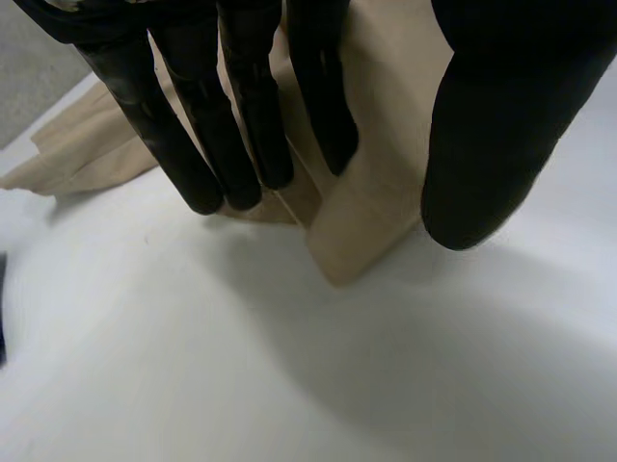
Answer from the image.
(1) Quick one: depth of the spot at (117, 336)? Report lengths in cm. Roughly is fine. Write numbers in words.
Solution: twenty centimetres
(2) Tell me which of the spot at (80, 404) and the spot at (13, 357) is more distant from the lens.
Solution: the spot at (13, 357)
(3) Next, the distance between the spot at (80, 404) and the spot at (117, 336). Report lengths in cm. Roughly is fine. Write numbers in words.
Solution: three centimetres
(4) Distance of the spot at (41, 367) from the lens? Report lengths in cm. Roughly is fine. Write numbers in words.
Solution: twenty centimetres
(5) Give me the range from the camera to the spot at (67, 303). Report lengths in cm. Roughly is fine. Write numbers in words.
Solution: twenty-three centimetres
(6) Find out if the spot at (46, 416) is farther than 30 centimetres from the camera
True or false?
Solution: false
